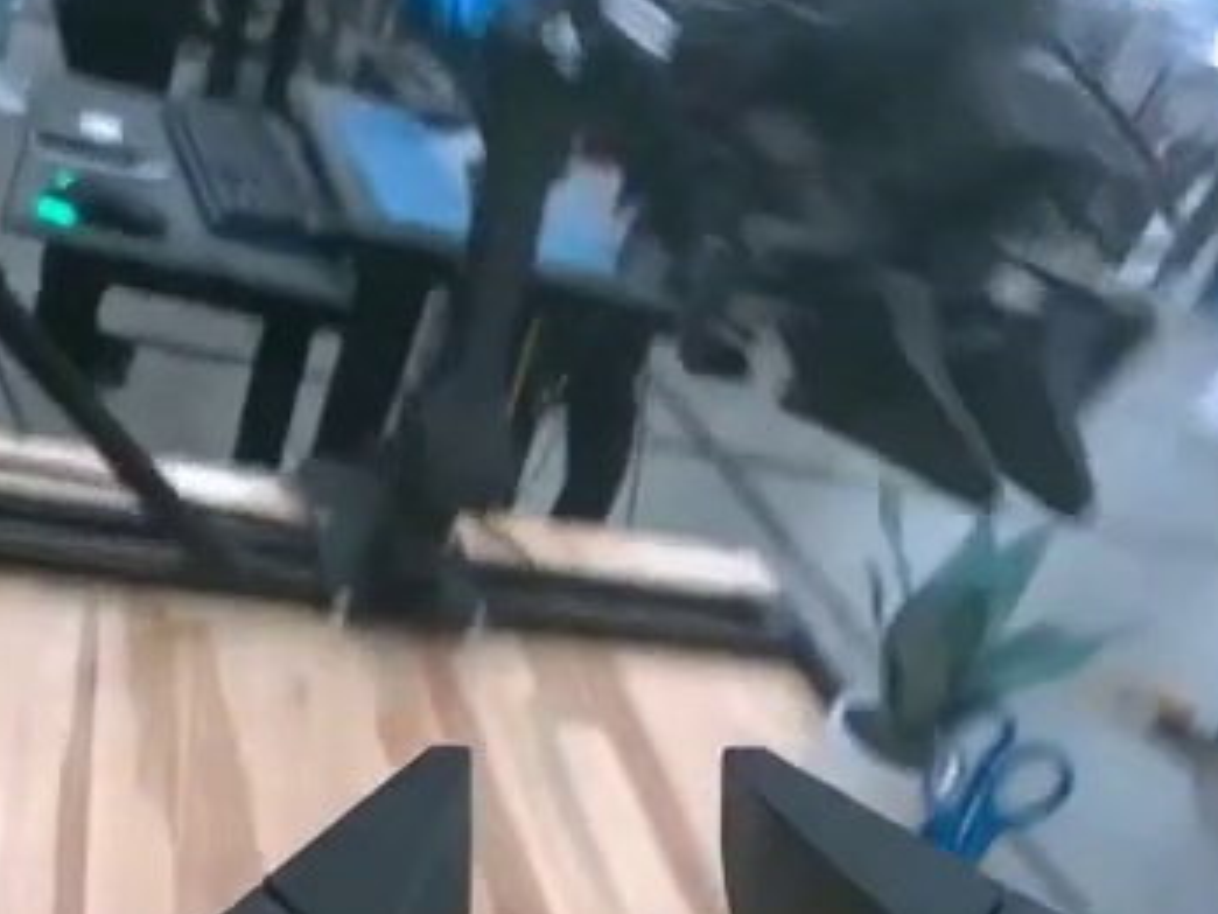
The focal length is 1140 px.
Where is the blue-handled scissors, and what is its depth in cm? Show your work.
Position in the image: (995, 782)
Endpoints: (934, 755), (1033, 821)
Size in the image = √((1033 - 934)² + (821 - 755)²) = 119 px
Real size ≈ 6.8 cm
Depth = focal length · real size / size in the image = 1140 · 6.8 / 119 = 65.1 cm
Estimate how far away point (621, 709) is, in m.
0.86
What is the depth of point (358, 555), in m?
0.84
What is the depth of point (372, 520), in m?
0.84
